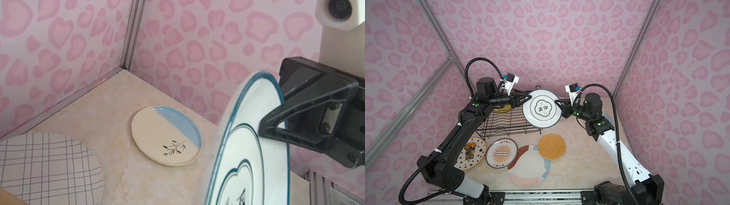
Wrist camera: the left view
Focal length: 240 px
Q1. I need the width of the blue-cream plate at 166,135. Use centimeters. Format: JSON
A1. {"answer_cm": 20.5}

Q2. Straight-line distance, the grid plate at 36,183 to the blue-cream plate at 166,135? Use centimeters. Format: JSON
A2. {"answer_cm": 33.4}

Q3. Report the depth value at the grid plate at 36,183. Use centimeters. Format: JSON
A3. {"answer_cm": 47.9}

